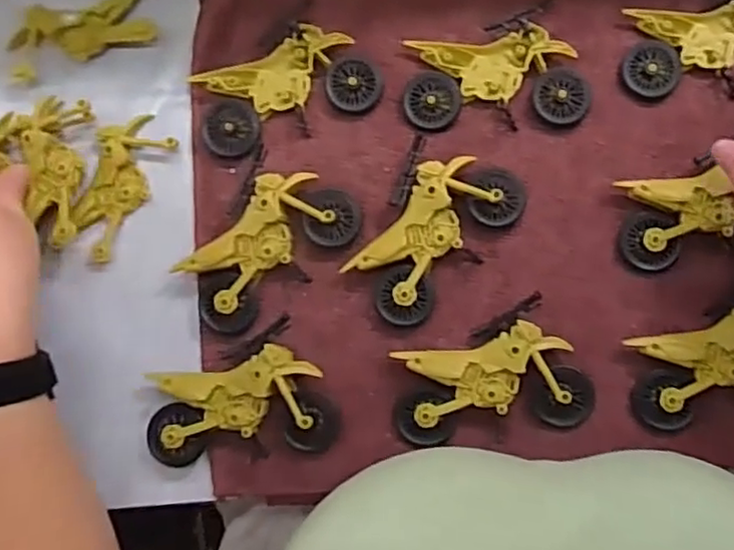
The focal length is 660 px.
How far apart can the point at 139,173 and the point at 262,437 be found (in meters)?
0.191

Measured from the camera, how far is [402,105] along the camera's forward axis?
1.409 feet

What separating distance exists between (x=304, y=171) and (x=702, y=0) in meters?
0.281

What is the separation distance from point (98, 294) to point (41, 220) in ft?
0.185

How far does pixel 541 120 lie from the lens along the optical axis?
1.371 feet

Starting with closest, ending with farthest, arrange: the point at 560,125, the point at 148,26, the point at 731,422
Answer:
the point at 731,422 → the point at 560,125 → the point at 148,26

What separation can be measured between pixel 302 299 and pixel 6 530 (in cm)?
19.6

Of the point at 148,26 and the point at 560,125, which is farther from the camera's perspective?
the point at 148,26

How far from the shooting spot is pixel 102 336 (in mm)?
443

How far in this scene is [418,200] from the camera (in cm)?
40.8

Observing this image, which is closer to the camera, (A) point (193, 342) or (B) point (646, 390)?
(B) point (646, 390)

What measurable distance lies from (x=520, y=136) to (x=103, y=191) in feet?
0.905

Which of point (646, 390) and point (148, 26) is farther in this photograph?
point (148, 26)

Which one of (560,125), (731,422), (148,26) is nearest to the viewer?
(731,422)

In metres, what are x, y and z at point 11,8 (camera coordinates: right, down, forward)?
(-0.255, -0.193, 0.501)

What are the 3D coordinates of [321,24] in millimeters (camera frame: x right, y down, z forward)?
(-29, -164, 435)

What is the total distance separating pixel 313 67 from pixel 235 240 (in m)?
0.125

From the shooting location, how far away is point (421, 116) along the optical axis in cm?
42.7

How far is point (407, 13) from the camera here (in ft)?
1.450

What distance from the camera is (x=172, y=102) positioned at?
46.0 centimetres

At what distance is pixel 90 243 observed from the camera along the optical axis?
0.449 meters

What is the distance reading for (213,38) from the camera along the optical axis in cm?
45.4

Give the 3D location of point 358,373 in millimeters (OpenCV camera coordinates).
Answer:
(-4, 62, 415)
